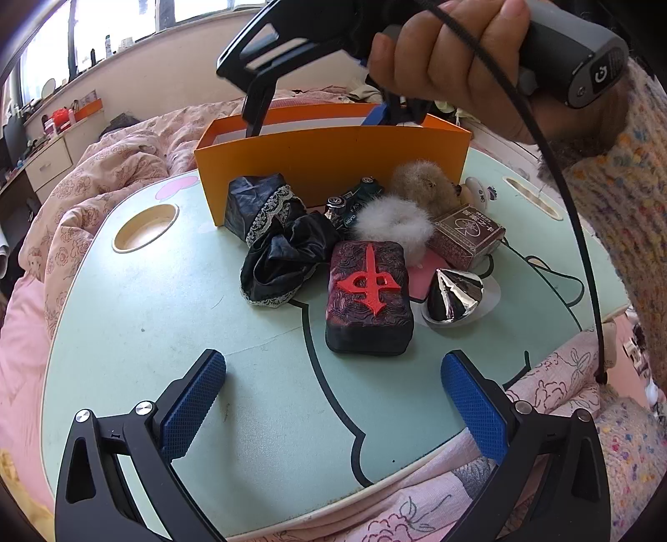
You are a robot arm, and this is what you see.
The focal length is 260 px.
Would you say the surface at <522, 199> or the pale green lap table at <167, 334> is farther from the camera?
the surface at <522, 199>
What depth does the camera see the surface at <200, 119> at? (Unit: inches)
25.8 inches
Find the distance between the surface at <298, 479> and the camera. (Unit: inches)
3.1 inches
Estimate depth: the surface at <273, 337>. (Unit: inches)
4.9 inches
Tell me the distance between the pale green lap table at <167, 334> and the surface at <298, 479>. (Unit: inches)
4.1 inches
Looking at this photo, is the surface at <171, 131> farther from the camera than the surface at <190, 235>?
yes
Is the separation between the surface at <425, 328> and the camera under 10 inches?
yes
